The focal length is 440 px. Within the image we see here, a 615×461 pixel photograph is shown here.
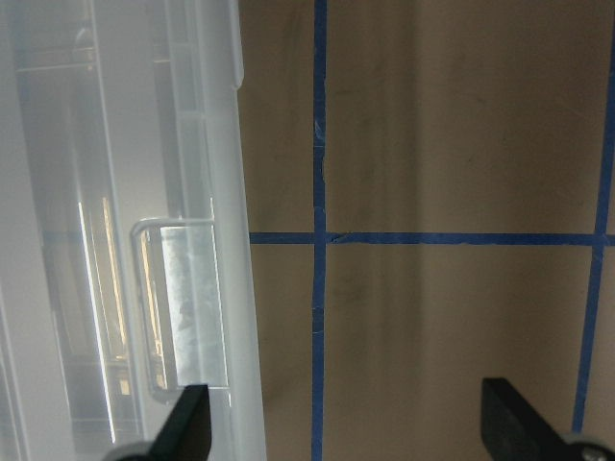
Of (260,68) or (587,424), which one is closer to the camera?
(260,68)

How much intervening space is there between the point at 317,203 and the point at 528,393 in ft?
0.840

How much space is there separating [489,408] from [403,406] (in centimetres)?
28.4

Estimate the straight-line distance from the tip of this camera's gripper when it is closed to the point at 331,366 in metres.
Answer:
0.245

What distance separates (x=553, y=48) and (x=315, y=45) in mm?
188

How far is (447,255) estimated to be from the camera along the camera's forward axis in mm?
379

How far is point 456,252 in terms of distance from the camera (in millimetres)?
378

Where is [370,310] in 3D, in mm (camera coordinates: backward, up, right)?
(-388, -73, 50)

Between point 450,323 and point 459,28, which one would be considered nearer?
point 459,28

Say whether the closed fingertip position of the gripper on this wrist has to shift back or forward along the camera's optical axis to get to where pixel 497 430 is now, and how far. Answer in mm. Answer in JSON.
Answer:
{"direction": "back", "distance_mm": 26}

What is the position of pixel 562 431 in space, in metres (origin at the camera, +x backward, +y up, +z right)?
(-0.403, -0.187, 0.228)

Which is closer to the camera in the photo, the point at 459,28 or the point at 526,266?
the point at 459,28

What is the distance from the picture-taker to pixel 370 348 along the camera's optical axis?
0.393m

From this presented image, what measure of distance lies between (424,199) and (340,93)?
11.1cm

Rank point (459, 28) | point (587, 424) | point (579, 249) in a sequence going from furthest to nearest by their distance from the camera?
point (587, 424) > point (579, 249) > point (459, 28)

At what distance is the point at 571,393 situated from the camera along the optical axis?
0.397m

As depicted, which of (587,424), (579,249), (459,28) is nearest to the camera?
(459,28)

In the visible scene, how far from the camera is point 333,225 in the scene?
376 millimetres

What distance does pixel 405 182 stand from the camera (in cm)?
36.9

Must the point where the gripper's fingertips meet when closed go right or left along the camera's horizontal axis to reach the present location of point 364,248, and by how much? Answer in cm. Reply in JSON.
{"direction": "right", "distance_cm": 3.3}

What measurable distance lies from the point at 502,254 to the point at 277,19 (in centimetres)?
26.8

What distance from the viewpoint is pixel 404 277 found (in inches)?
15.06

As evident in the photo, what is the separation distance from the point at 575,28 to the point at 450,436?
363 mm

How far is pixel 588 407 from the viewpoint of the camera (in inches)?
15.71

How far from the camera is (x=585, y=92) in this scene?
0.356 m

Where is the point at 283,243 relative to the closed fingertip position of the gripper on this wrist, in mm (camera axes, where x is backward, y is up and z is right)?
(-219, 46, -36)

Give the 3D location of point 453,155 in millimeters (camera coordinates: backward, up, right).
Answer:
(-365, 60, 115)
